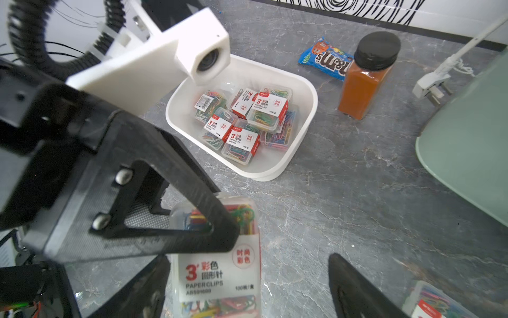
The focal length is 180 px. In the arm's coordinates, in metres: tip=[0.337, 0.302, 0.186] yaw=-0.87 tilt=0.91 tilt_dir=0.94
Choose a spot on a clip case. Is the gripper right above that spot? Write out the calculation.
Clip case: pixel (220, 275)
Where the gripper would land: (253, 258)
Gap right in the picture ≈ -0.018 m
Gap up in the picture ≈ -0.008 m
Picture right, in the arm's axes = (cos(yaw), sin(yaw)) = (cos(-0.87), sin(-0.87)) = (0.645, -0.764)
Picture up, in the arm's axes = (-sin(yaw), cos(yaw)) = (0.764, 0.645)
Move = gap right * picture right + gap up * picture up = -0.018 * (0.645, -0.764) + (-0.008) * (0.764, 0.645) = (-0.018, 0.009) m
Target = tip + move = (0.337, 0.302) + (-0.018, 0.009) = (0.319, 0.311) m
Length of the move = sqrt((-0.018)^2 + 0.009^2) = 0.02012 m
Lined up (within 0.02 m)? 0.02012 >= 0.02, so no
